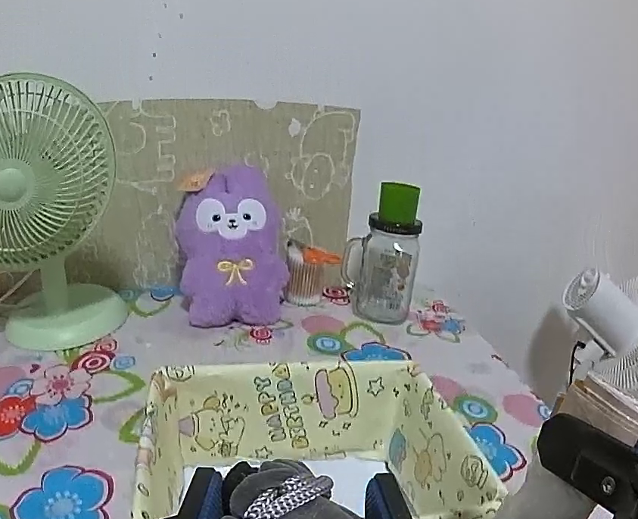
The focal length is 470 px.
Q: how far behind the spot at (633, 429), depth-wise, is the spot at (180, 49) in millimeters? Digits only.
A: 474
Q: What distance separates the spot at (60, 161) from the camera in millimeters? Digits only.
A: 399
Q: If you measured from the camera, would the spot at (360, 121) or the spot at (305, 427) be closer?
A: spot at (305, 427)
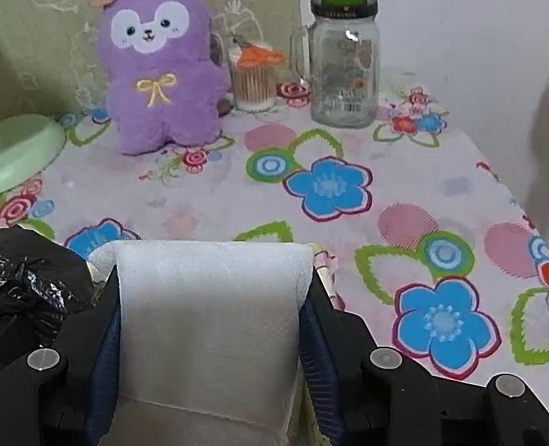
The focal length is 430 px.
Q: What distance separates the spot at (349, 343) from the camera in millimeters? Digits only.
A: 91
Q: If you measured from the camera, would the spot at (466, 251) or the spot at (406, 83) be closer?
A: spot at (466, 251)
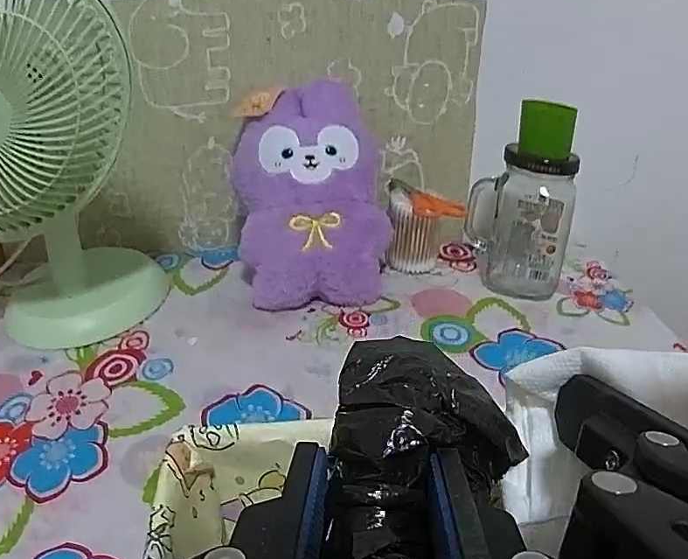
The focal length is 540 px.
Q: What distance separates the spot at (674, 45) from the camera in millimeters? Digits only.
A: 529
Q: If you measured from the camera, would the spot at (607, 477) or the spot at (197, 461) be closer?
A: spot at (607, 477)
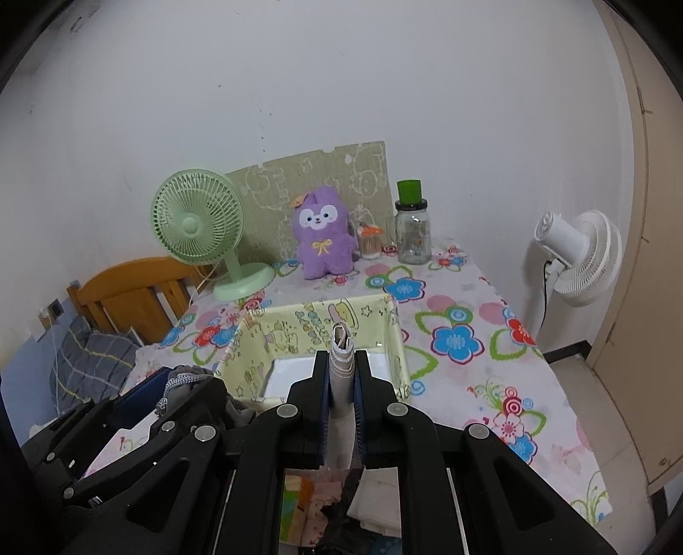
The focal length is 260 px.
Q: What distance separates the spot at (418, 192) from the camera in millimeters? Digits only.
A: 499
Q: If you measured from the camera, would the spot at (209, 85) or the spot at (136, 162) be closer?
A: spot at (209, 85)
